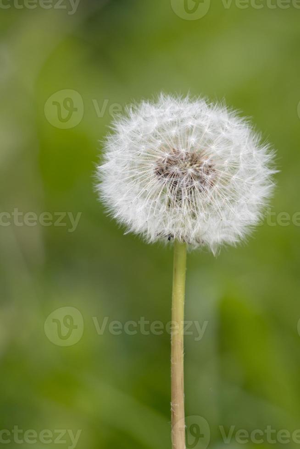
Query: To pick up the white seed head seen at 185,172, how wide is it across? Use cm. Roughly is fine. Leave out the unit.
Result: 4
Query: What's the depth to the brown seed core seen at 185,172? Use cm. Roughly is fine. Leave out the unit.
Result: 17
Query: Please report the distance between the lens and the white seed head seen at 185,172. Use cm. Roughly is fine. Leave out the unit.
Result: 17
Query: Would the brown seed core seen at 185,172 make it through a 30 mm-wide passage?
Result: yes
